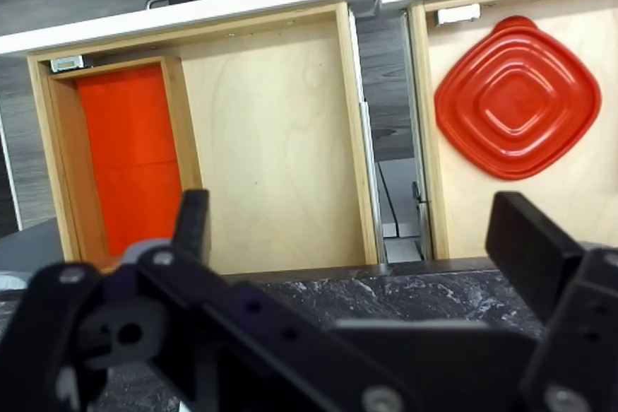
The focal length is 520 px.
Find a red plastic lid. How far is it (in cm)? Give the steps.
Location: (516, 100)
Opposite edges: (463, 156), (569, 50)
Apparent size = sqrt((569 - 463)**2 + (156 - 50)**2) = 150 px
Real size ~ 16.2 cm
Distance = focal length * real size / apparent size = 520 * 16.2 / 150 = 56.2 cm
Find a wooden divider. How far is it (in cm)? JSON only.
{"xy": [182, 121], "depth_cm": 65.0}
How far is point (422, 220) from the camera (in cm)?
61.0
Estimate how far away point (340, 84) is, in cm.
64.2
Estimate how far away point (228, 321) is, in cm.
8.7
